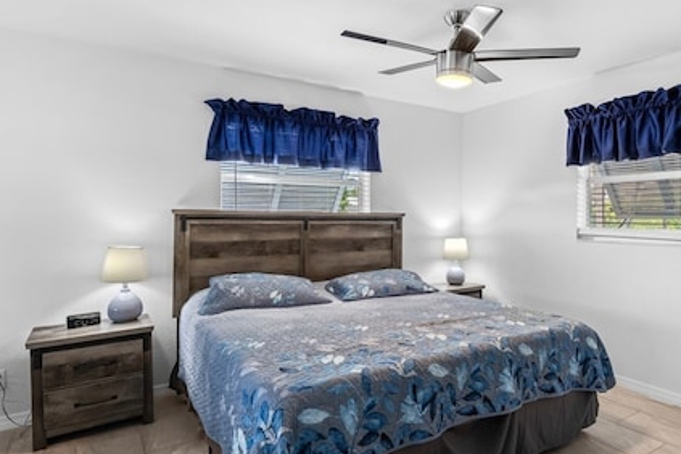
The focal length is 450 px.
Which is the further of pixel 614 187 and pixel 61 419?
pixel 614 187

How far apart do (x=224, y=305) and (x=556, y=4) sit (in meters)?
2.76

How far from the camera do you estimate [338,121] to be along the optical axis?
4.22 meters

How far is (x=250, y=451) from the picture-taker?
5.69 feet

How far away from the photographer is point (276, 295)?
330 centimetres

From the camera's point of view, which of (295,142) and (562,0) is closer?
(562,0)

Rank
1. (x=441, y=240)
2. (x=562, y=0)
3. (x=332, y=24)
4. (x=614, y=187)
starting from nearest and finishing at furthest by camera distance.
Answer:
(x=562, y=0) < (x=332, y=24) < (x=614, y=187) < (x=441, y=240)

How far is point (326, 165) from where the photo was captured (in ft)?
13.6

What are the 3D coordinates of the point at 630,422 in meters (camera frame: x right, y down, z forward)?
(1.91, 1.29, 2.77)

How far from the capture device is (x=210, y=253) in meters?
3.69

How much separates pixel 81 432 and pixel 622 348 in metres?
3.84

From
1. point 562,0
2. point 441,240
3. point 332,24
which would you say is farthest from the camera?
point 441,240

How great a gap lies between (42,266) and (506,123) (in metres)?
4.02

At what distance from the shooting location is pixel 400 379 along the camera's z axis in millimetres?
1956

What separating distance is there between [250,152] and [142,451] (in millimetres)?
2215

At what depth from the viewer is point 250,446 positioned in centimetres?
176

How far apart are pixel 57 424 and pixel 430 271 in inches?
131

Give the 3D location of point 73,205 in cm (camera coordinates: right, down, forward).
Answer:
(-181, -16, 342)

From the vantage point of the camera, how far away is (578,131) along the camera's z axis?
3.56 meters

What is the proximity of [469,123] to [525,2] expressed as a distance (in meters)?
2.58

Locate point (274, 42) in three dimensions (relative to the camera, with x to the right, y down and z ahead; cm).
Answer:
(-44, -128, 322)

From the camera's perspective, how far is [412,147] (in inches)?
186

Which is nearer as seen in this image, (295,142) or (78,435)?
(78,435)
